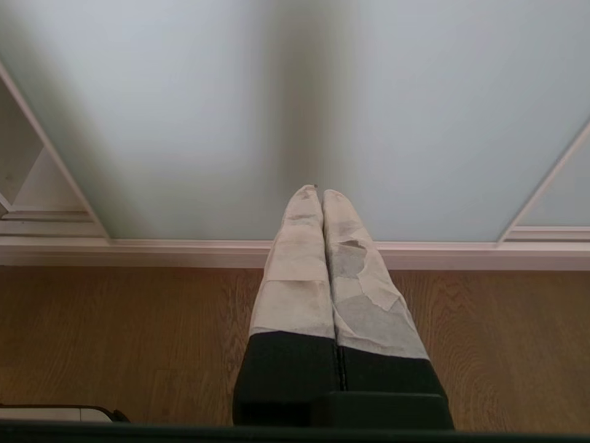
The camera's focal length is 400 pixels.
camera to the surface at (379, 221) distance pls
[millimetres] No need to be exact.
~802 mm
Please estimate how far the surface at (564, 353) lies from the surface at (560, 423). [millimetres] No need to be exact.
~152 mm
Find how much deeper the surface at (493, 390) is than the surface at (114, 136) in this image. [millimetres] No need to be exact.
~178 mm
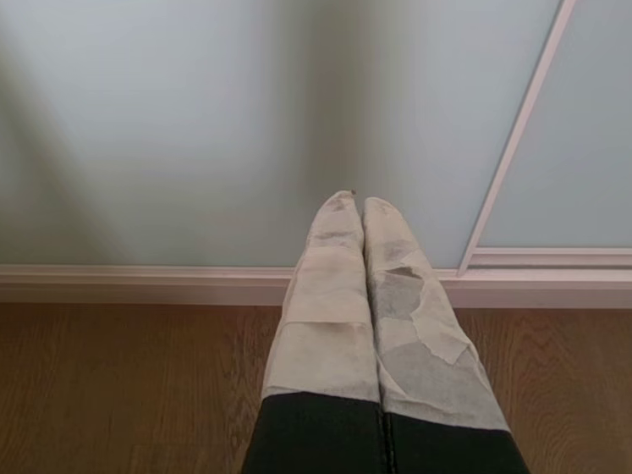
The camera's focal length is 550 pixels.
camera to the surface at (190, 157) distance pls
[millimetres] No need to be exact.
~655 mm
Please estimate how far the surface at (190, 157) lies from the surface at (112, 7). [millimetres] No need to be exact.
~198 mm
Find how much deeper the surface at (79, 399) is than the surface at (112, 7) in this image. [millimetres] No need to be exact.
~295 mm
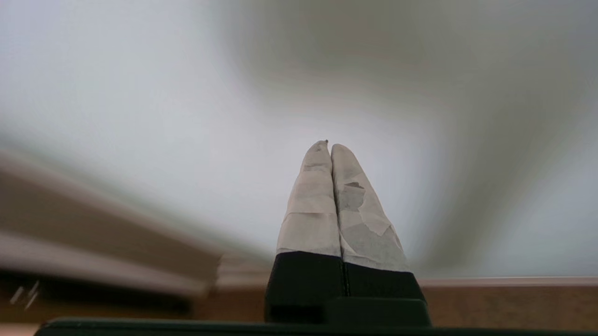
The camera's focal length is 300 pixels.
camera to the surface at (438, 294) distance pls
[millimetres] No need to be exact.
~843 mm
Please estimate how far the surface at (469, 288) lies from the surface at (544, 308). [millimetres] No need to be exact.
~176 mm
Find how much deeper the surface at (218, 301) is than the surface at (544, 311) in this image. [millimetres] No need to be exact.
~237 mm
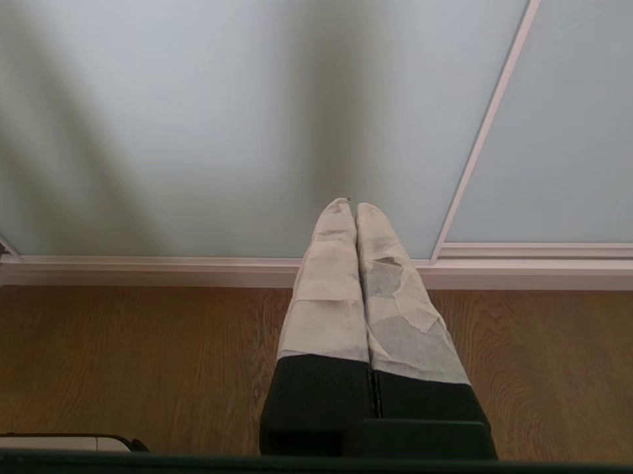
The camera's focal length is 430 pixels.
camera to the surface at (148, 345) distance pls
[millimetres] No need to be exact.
~819 mm
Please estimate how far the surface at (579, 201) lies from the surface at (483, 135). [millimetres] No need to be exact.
~269 mm
